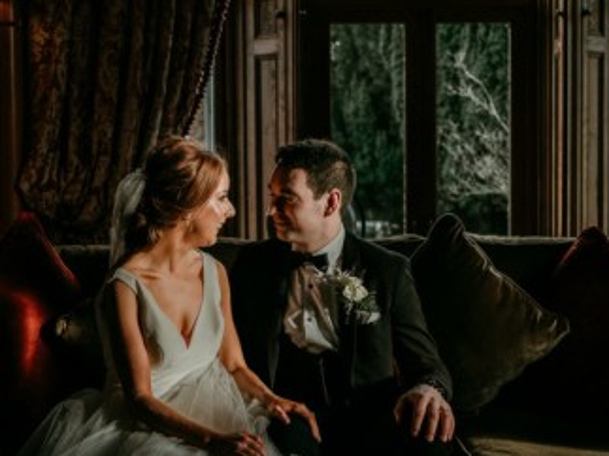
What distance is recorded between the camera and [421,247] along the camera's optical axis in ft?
10.7

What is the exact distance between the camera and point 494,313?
3.09 metres

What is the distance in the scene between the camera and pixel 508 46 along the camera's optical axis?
5629mm

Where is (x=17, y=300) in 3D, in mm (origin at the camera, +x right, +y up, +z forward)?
(-731, -185, 2948)

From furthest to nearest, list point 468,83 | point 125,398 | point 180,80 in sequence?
point 468,83 → point 180,80 → point 125,398

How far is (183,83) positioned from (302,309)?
6.45ft

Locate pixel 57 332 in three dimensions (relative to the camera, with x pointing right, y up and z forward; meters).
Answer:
(-0.62, -0.26, 2.92)

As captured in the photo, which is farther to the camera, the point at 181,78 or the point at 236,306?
the point at 181,78

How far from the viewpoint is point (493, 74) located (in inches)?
222

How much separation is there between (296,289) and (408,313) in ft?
0.96

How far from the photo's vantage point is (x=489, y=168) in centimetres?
565

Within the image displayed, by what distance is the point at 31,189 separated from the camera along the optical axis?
4645 millimetres

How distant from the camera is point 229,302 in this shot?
2.87 meters

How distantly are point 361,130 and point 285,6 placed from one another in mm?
703

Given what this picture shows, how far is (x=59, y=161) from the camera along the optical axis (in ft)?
15.4

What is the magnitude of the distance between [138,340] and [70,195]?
2193 millimetres

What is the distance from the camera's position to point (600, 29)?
545 centimetres

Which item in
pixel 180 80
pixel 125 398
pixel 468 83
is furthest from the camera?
pixel 468 83

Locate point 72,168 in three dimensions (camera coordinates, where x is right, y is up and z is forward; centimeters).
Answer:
(-93, 24, 467)

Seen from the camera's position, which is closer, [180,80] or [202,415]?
[202,415]

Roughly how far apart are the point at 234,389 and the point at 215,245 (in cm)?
69

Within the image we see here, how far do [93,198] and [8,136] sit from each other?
0.43 metres

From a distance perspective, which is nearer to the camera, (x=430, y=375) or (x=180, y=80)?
(x=430, y=375)
